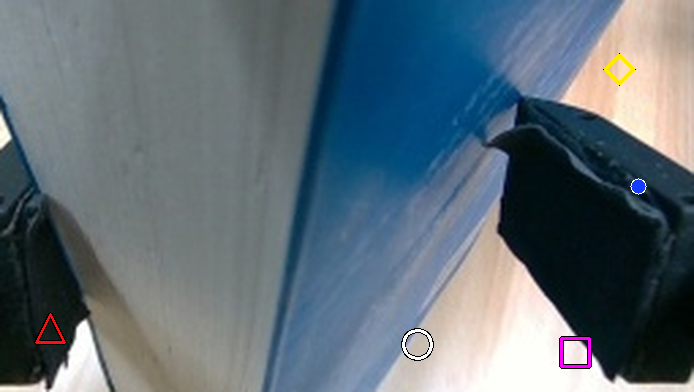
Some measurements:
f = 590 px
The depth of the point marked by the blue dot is 7.2 cm.
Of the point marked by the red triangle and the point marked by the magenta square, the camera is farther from the point marked by the magenta square.
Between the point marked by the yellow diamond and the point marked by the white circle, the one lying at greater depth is the point marked by the yellow diamond.
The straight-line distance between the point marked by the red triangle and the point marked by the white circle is 14.0 cm.
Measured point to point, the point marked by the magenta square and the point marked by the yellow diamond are 16.5 cm apart.
